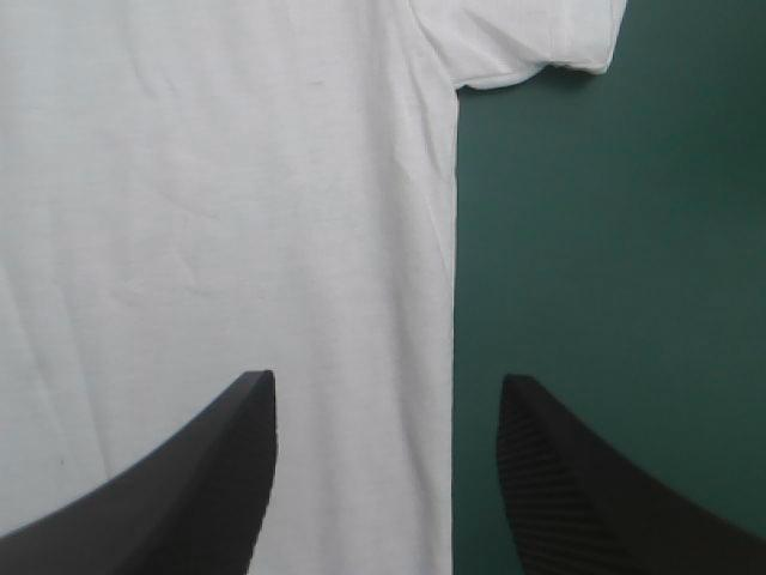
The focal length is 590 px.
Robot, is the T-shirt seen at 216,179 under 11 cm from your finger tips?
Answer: no
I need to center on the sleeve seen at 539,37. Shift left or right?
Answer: right
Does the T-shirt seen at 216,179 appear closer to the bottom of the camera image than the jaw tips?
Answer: no
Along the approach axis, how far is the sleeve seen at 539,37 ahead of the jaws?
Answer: 15.0 cm
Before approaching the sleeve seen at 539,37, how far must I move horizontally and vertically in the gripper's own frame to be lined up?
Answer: 6.1 cm right and 7.2 cm up
